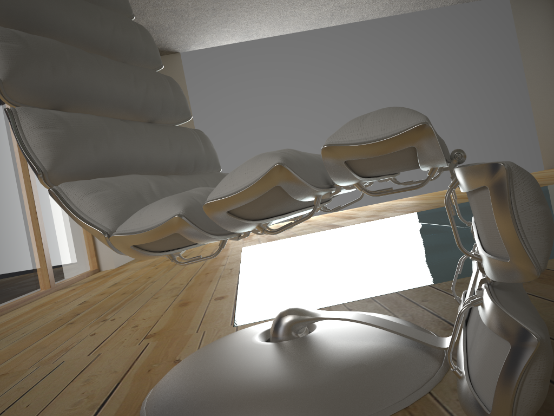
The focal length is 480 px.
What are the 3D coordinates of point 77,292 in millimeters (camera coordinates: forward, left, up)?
(2806, 1167, -580)

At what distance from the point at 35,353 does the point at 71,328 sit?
0.30m

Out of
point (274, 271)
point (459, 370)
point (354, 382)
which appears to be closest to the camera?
point (459, 370)

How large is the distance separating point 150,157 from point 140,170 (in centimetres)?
3

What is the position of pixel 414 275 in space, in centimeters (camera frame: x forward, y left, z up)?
(145, -42, -25)

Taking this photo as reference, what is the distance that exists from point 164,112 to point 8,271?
6.73 feet

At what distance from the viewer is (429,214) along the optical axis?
133 inches

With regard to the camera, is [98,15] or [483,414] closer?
[483,414]

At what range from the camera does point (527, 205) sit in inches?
18.9

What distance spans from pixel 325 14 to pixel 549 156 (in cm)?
363

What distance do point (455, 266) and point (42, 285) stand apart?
2.58 meters

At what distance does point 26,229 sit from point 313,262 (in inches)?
74.7

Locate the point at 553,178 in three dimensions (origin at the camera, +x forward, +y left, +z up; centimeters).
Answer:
(456, -263, 14)

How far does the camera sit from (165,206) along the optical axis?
2.11ft

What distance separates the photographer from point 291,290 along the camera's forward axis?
1609 mm

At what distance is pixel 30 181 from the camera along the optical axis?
122 inches

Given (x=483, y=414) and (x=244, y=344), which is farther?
(x=244, y=344)

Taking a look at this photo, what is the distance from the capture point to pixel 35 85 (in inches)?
30.6

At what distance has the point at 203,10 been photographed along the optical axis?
16.9 feet

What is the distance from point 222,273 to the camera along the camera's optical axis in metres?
2.40

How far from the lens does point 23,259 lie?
2849mm

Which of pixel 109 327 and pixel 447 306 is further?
pixel 109 327

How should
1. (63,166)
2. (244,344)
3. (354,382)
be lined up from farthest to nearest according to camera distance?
1. (244,344)
2. (63,166)
3. (354,382)
